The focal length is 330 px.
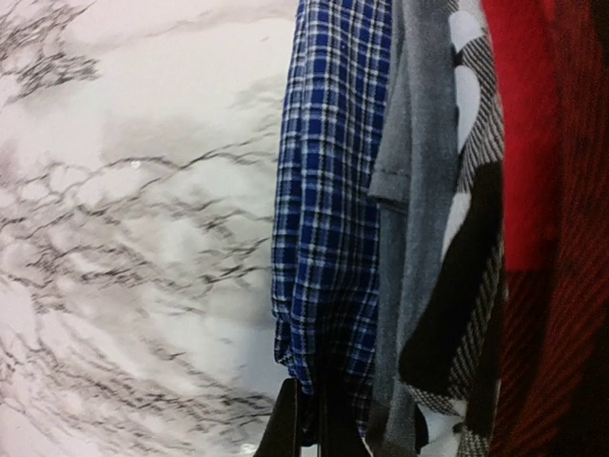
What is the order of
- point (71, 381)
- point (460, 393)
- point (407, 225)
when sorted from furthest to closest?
point (71, 381) > point (407, 225) > point (460, 393)

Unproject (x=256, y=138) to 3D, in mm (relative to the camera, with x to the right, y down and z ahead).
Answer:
(-14, -30, 111)

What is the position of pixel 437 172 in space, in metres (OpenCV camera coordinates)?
(0.032, -0.012, 0.068)

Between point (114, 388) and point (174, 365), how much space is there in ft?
0.106

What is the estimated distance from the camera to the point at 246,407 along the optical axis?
102mm

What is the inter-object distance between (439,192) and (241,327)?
75 millimetres

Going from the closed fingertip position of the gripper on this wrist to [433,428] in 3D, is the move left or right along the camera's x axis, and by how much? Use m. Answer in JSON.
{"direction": "right", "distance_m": 0.028}

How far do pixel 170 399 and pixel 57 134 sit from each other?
0.124 m

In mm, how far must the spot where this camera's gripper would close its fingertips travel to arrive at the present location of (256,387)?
18

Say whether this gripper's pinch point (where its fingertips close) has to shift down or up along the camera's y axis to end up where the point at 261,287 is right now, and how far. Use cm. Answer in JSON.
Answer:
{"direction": "up", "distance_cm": 3.2}

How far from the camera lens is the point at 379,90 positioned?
8.8 centimetres

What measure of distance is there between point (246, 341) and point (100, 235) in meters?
0.069

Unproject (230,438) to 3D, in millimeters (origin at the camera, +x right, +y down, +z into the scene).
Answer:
(-24, 78, 101)

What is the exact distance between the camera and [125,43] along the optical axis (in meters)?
0.120

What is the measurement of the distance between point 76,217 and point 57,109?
0.186 ft

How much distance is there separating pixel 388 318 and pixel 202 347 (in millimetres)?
64

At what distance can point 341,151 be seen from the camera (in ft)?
0.269

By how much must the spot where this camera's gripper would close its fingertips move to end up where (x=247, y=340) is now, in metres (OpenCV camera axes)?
(-0.017, -0.014, 0.011)

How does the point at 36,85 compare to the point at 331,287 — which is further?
the point at 36,85

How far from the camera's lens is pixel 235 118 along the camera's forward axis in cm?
11.2

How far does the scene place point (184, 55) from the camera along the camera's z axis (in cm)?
11.7

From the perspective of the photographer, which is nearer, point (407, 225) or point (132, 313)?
point (407, 225)

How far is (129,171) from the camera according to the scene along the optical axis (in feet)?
0.372

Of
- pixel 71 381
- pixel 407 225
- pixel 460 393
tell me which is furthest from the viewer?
pixel 71 381

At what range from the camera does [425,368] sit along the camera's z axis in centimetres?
5.1

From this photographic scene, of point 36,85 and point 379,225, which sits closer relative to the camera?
point 379,225

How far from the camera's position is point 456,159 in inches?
2.61
